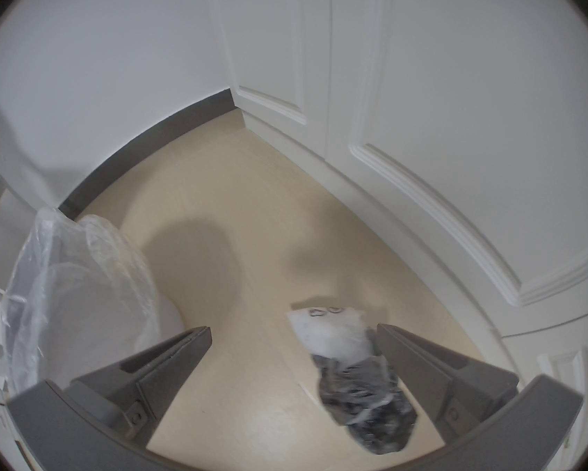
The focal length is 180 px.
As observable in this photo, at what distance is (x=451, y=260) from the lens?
0.185 meters

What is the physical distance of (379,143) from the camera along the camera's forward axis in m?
0.196

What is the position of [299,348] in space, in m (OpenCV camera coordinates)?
(0.009, 0.170, 0.243)

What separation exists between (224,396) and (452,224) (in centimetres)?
38.9

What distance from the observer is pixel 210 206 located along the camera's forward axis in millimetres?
391

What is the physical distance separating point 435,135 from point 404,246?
0.186 m

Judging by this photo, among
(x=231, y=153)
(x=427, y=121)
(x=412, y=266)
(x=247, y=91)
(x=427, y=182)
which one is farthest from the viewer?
(x=231, y=153)

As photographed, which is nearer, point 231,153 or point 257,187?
point 257,187

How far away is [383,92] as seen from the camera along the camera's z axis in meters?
0.148

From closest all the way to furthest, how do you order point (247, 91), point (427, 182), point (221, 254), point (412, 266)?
point (427, 182)
point (412, 266)
point (221, 254)
point (247, 91)

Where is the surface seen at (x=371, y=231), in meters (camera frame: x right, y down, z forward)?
(0.150, -0.008, 0.333)

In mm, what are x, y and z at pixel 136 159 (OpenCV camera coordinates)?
(-615, -300, 529)

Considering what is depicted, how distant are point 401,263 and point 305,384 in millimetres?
255

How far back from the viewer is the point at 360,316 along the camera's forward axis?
22.3cm

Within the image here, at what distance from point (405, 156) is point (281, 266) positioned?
246mm

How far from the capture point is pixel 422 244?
0.230 meters

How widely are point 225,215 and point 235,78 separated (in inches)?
14.77

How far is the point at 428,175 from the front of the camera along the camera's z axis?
166mm

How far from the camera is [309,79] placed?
212mm

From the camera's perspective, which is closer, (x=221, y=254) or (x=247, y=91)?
(x=221, y=254)

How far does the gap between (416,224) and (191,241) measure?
40.2cm

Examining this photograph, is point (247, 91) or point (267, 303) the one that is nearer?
point (267, 303)

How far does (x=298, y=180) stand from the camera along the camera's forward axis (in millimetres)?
411
